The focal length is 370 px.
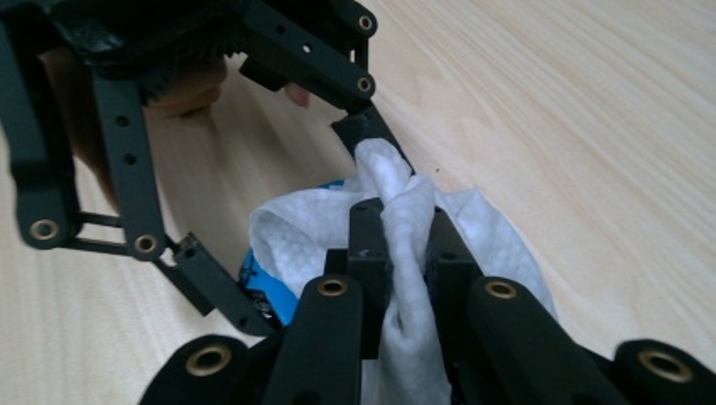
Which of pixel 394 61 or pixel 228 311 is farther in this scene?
pixel 394 61

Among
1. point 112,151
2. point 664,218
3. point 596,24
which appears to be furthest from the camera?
point 596,24

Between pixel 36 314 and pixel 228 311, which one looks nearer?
pixel 228 311

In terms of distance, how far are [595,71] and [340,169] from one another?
156mm

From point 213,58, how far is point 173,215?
0.067 meters

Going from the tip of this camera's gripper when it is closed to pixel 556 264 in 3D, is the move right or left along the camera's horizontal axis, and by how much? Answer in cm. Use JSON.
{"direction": "right", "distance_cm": 7.1}

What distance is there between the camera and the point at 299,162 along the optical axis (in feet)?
0.559

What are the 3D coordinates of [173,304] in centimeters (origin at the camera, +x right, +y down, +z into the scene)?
(-6.9, 3.8, 13.8)

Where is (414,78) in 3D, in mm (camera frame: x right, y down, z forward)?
(32, -68, 199)

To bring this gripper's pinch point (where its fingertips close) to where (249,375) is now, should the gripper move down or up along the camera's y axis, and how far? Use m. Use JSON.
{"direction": "down", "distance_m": 0.017}

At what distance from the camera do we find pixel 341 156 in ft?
0.566

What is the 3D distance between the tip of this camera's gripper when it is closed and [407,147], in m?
0.074

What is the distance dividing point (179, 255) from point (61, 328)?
0.237 feet

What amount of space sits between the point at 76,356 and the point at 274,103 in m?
0.134

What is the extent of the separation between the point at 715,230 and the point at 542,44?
0.128 m

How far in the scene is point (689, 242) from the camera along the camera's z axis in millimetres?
152

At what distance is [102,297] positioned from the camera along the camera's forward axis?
0.139m

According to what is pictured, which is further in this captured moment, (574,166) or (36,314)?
(574,166)

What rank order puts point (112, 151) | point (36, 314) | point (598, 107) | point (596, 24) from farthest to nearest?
1. point (596, 24)
2. point (598, 107)
3. point (36, 314)
4. point (112, 151)

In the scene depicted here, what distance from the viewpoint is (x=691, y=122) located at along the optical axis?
18.5 centimetres

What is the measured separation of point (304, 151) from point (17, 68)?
0.105m

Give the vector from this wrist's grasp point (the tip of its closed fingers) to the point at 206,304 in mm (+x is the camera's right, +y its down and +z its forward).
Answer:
(-55, 23, 1)

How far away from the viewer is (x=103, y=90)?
9.4cm

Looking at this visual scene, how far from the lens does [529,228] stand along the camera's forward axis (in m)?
0.154

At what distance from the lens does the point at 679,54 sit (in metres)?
0.210

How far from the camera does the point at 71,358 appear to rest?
5.05 inches

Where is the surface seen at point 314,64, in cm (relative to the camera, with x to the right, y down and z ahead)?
(-1.4, -4.5, 11.9)
